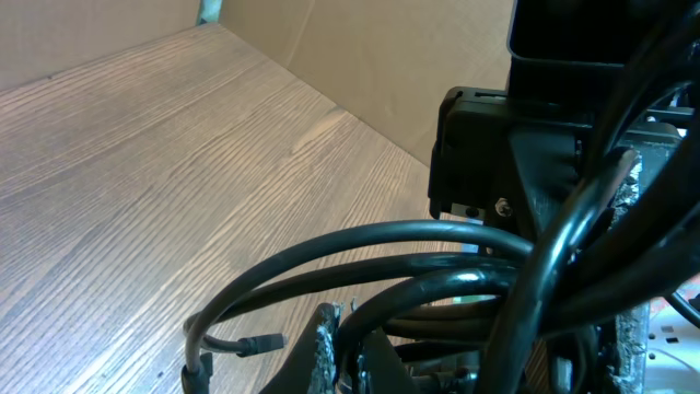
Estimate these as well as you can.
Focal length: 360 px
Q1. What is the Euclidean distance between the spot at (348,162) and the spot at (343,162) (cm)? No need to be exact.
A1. 1

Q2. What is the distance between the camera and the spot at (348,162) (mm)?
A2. 795

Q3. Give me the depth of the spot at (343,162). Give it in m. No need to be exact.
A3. 0.79

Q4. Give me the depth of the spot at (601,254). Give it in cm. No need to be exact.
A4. 6

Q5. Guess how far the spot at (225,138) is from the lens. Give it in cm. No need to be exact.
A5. 67

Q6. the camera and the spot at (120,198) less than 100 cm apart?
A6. Yes.

